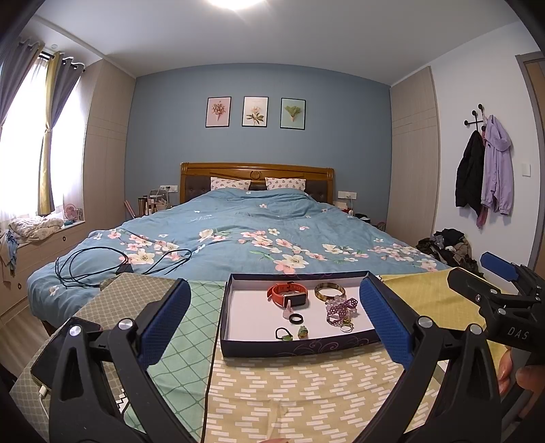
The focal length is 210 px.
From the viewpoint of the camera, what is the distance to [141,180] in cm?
234.3

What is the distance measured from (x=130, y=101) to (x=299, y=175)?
2603mm

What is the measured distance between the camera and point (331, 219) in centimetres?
157.4

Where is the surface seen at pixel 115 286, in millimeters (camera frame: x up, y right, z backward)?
(-136, -321, -318)

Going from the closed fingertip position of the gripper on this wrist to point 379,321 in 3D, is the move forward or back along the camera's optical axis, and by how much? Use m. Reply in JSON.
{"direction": "back", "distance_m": 0.049}

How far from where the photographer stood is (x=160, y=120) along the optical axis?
2.209m

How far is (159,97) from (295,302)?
297.8 cm

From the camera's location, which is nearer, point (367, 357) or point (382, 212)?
point (367, 357)

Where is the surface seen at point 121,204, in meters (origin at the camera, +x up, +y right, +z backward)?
(0.209, -2.085, -2.302)

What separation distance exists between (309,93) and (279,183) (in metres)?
1.250

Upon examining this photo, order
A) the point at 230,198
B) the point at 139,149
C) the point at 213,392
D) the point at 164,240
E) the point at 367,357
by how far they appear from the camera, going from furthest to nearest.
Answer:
the point at 139,149 → the point at 230,198 → the point at 164,240 → the point at 367,357 → the point at 213,392

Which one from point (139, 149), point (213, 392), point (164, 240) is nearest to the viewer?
point (213, 392)

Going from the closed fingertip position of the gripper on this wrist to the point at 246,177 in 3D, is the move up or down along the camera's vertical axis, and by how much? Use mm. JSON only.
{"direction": "up", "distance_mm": 506}

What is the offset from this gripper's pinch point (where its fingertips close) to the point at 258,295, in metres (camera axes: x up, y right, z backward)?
(-0.108, -0.031, -0.243)

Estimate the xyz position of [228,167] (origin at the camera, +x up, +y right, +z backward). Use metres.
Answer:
(0.601, -0.527, -2.318)

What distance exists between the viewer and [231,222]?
1.085 metres

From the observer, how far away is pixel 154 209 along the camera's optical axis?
86.55 inches

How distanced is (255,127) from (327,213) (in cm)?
133.8

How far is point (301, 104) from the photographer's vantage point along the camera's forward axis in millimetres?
2278

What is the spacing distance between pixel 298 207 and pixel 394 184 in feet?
4.884

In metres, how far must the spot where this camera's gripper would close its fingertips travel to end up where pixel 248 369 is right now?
0.165

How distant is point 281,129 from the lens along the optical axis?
91.79 inches

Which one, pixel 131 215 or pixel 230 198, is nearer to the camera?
pixel 230 198

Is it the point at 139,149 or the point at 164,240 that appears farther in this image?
the point at 139,149

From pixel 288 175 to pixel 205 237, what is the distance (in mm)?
1622

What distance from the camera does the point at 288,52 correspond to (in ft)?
6.118

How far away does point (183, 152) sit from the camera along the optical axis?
2.317 metres
